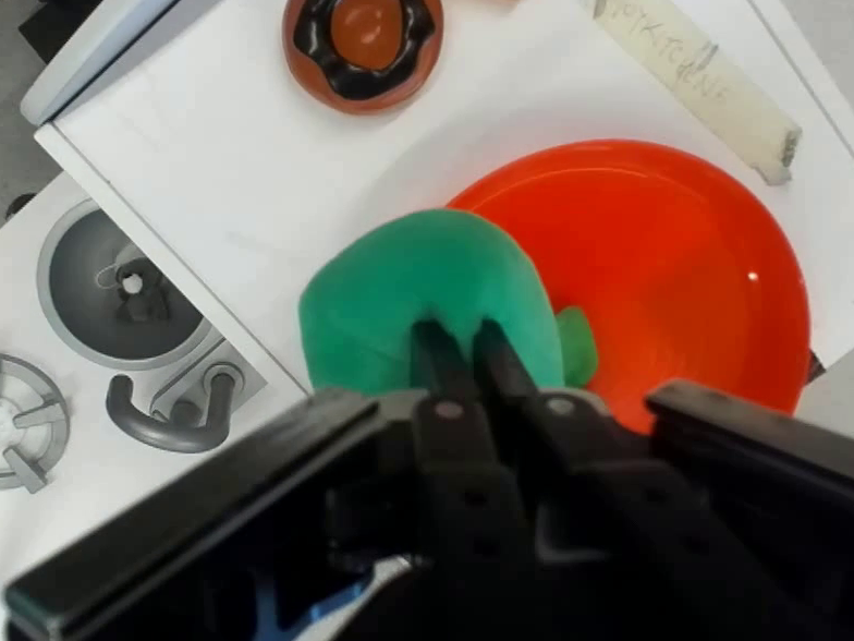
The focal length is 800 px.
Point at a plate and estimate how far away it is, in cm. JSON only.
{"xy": [703, 270], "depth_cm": 33.7}
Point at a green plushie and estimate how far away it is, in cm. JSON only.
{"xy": [406, 276], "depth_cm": 17.4}
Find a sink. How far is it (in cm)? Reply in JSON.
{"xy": [118, 280], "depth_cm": 75.2}
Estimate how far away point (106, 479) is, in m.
0.75
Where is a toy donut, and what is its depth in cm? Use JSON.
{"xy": [362, 32], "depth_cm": 28.7}
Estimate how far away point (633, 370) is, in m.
0.35
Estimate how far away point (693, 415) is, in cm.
12.2
